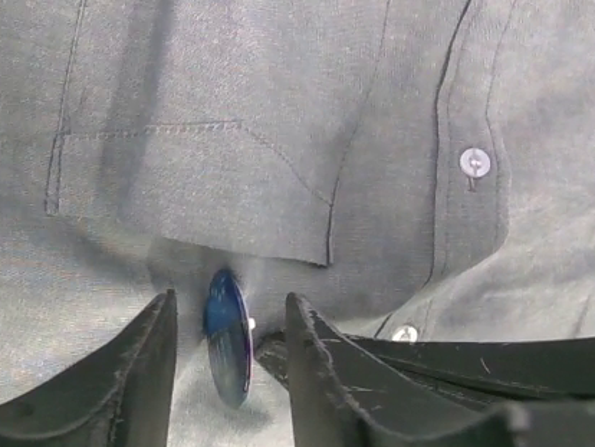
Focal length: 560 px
Prompt: If the gripper ignored the item closer to the image's top edge, which of the brooch or the chest pocket would it pick?
Response: the brooch

Prompt: Which side, right or left, should the arm veer to avoid clipping the chest pocket?
Response: right

Prompt: Which side of the image is free of the chest pocket, left or right?
Response: right

Prompt: If y coordinates were measured upward from the bottom edge of the photo, which of the chest pocket or the brooch would have the smaller y?
Response: the brooch

